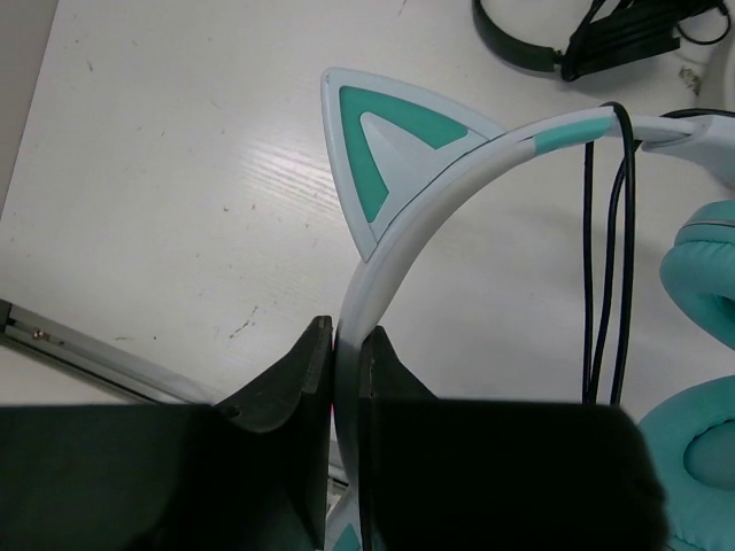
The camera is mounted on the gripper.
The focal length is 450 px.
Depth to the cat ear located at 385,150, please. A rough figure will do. 5 inches
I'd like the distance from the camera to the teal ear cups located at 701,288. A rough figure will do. 6 inches
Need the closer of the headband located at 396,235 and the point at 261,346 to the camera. The headband located at 396,235
